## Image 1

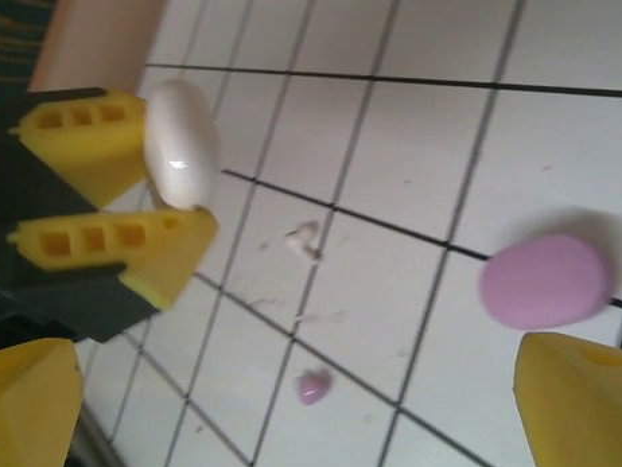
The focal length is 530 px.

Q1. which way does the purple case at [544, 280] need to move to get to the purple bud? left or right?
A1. left

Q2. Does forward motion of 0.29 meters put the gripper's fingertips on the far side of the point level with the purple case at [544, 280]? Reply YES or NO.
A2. YES

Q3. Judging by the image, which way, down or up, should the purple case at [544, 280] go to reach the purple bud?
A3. down

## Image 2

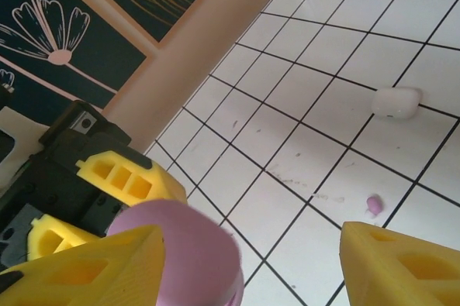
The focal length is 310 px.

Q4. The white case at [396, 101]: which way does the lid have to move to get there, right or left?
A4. right

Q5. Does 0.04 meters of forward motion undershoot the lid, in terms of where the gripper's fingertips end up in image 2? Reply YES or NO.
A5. NO

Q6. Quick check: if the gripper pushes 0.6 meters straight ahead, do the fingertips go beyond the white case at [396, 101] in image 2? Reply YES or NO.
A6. YES

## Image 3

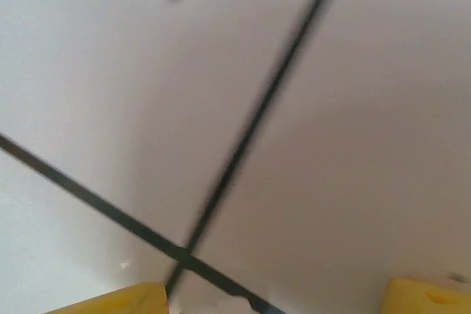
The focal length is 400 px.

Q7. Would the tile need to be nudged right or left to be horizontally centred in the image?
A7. left

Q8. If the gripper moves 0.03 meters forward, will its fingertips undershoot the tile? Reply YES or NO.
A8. NO

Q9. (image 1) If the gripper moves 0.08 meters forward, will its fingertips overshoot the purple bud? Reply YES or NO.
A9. NO

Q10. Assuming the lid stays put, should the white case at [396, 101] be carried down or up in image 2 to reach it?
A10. down

